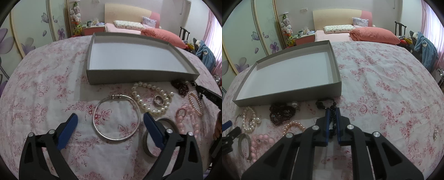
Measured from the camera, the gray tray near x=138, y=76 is 14.2 cm away.
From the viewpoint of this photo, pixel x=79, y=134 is 9.9 cm away.
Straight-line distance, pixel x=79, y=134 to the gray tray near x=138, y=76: 13.2 cm.
